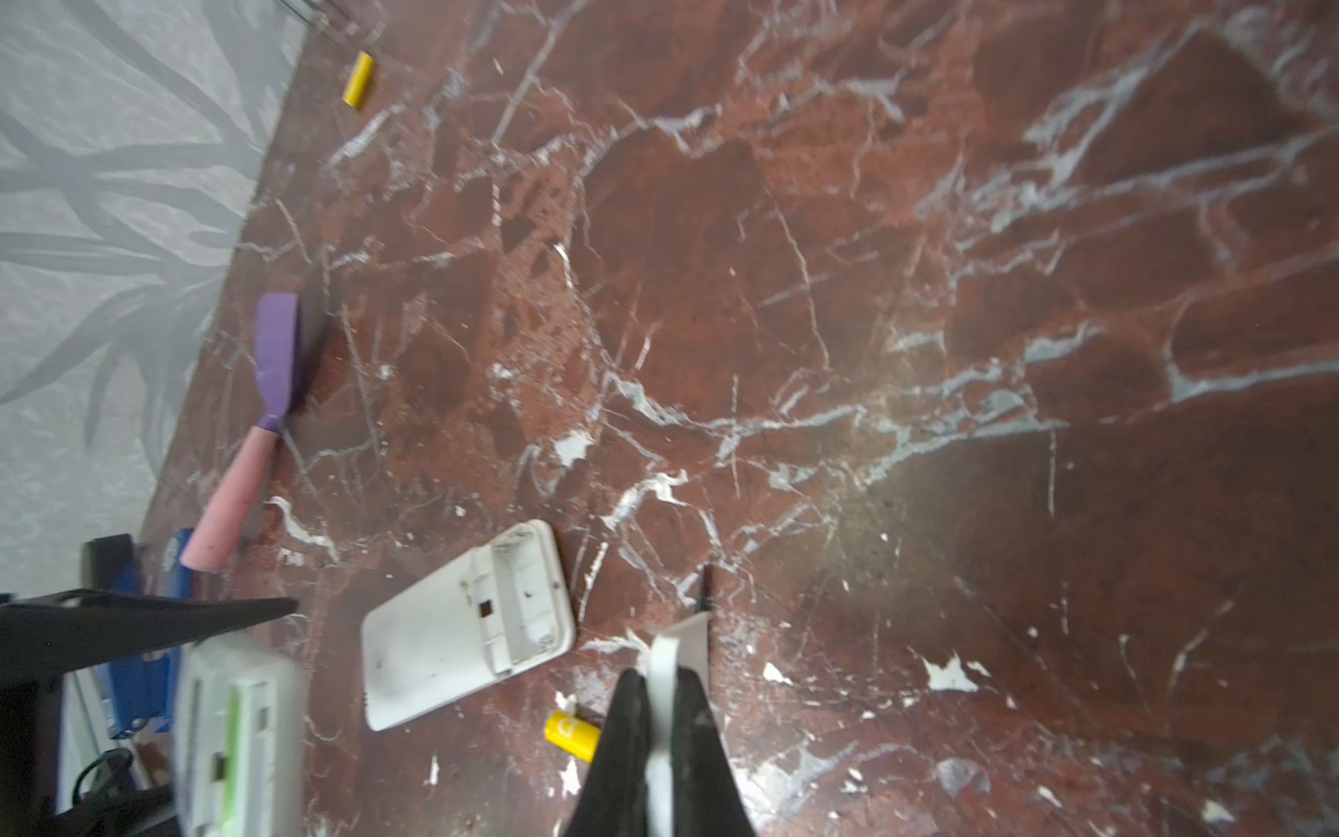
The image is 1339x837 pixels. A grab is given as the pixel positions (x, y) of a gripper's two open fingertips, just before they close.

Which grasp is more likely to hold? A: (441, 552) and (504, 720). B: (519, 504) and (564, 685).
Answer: A

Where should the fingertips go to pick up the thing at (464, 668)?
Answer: [[455, 546], [482, 720]]

